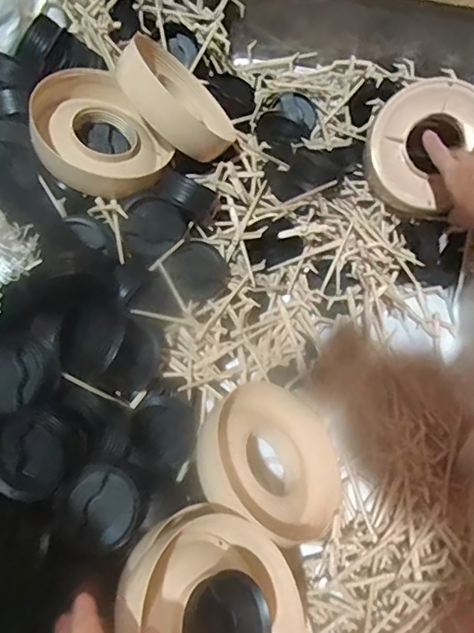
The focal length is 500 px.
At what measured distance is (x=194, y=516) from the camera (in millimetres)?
451

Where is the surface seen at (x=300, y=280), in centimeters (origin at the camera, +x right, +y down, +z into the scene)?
(8.0, -4.6, 63.4)

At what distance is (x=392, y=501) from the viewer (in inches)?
22.29

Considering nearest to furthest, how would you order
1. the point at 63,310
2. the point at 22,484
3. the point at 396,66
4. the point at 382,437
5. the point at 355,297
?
1. the point at 22,484
2. the point at 63,310
3. the point at 382,437
4. the point at 355,297
5. the point at 396,66

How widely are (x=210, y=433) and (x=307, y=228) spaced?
0.29 m

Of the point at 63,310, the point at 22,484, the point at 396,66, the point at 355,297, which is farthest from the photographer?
the point at 396,66

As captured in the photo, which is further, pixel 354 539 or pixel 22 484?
pixel 354 539

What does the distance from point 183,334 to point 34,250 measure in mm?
230

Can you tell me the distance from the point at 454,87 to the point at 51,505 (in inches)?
24.37

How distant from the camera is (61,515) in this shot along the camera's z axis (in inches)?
17.02

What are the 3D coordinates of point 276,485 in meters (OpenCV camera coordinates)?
(0.046, 0.193, 0.576)

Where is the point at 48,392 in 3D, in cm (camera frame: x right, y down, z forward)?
(-16.7, 6.7, 44.6)

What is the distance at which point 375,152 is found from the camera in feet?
2.01

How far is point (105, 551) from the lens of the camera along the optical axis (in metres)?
0.43

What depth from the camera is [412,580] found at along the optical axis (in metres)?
0.51

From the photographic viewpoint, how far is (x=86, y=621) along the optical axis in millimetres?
316

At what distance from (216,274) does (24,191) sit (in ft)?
0.76

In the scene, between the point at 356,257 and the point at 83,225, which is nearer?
the point at 83,225

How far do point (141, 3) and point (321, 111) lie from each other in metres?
0.29

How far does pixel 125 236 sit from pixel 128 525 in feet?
0.98

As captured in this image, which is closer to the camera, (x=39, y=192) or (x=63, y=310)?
(x=63, y=310)

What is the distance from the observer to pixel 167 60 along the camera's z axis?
62.3cm

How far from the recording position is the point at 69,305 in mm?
498
